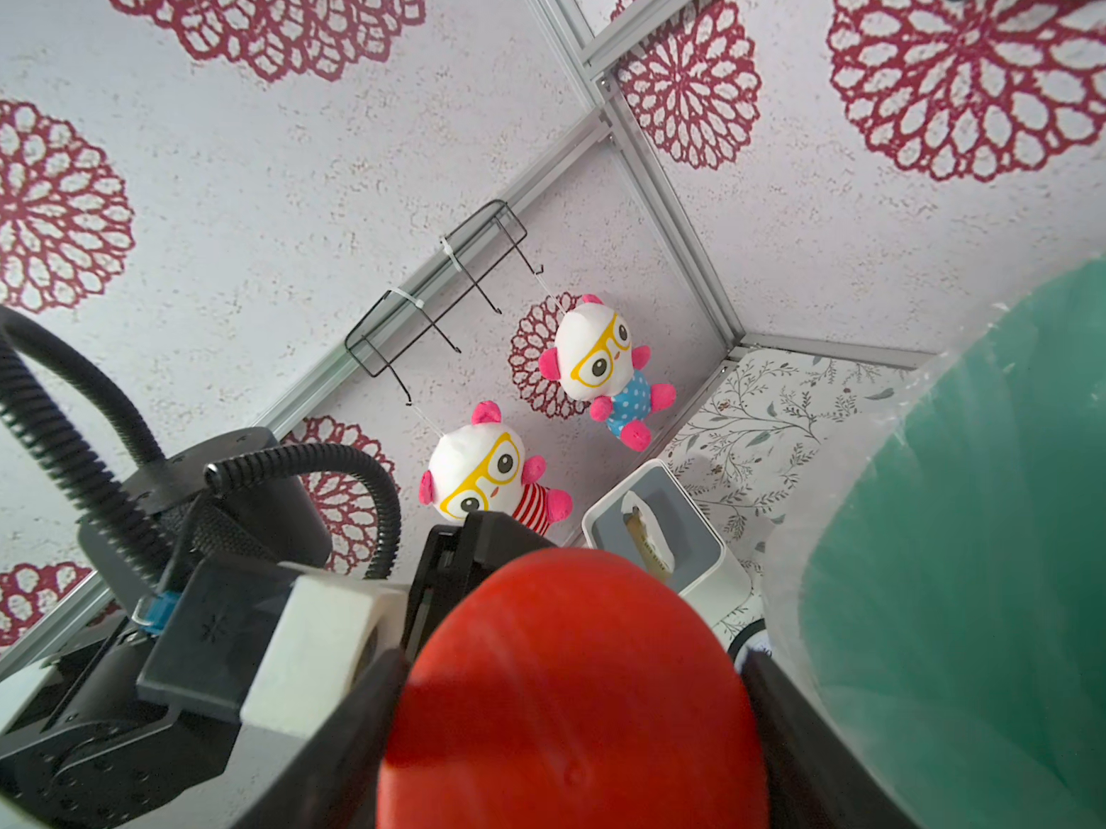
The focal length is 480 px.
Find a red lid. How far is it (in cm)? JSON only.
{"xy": [571, 700], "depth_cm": 7.4}
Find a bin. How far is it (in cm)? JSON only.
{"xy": [1079, 546], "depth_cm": 20.5}
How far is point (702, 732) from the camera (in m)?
0.074
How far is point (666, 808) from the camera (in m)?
0.069
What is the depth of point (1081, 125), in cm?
32.3
